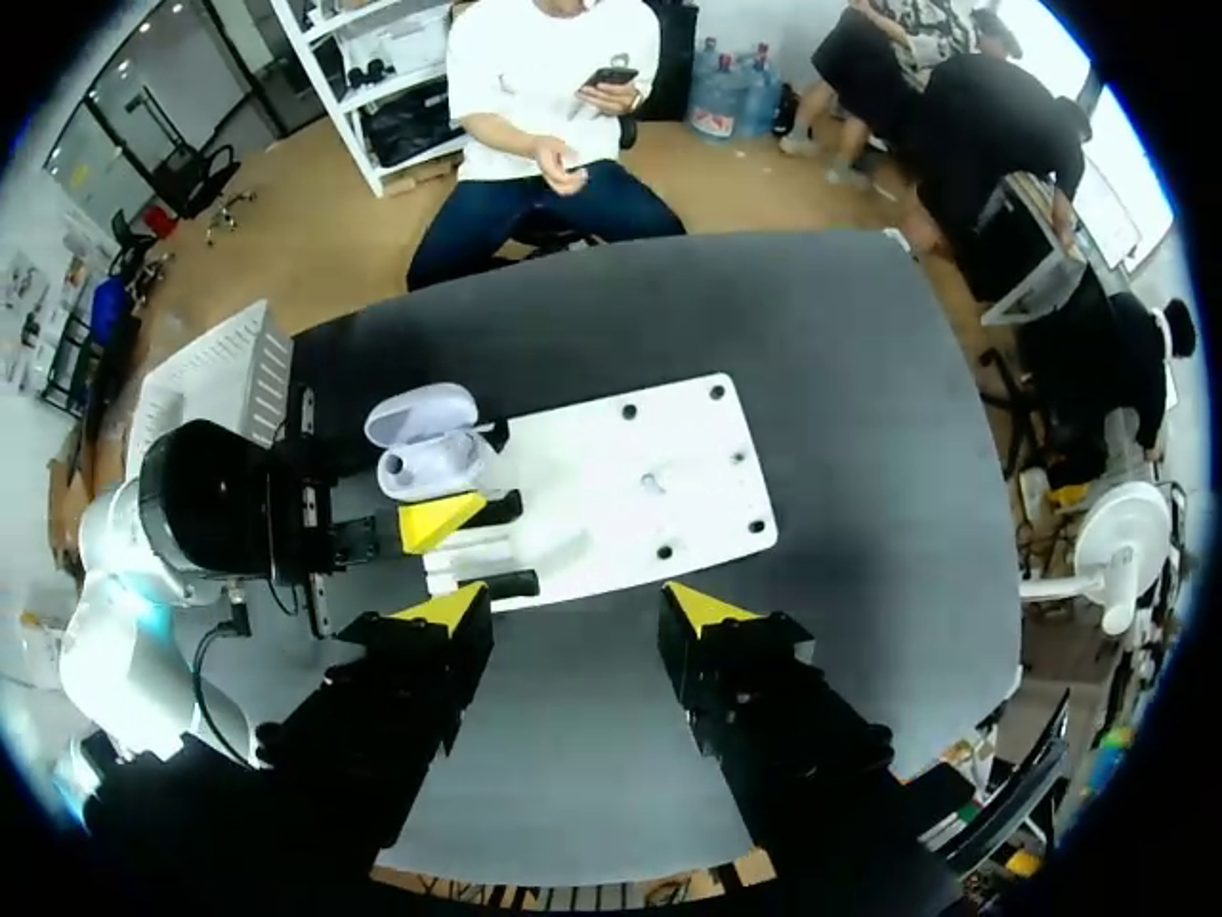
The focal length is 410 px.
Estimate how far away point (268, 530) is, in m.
0.153
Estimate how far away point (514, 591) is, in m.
0.294
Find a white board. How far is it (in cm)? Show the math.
Position in the image: (652, 497)
Endpoints: (569, 406), (610, 591)
Size in pixels = sqrt((610 - 569)**2 + (591 - 406)**2) = 189 px
Real size ~ 15.9 cm
Depth = focal length * real size / size in pixels = 410 * 15.9 / 189 = 34.5 cm
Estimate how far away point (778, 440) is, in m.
0.339
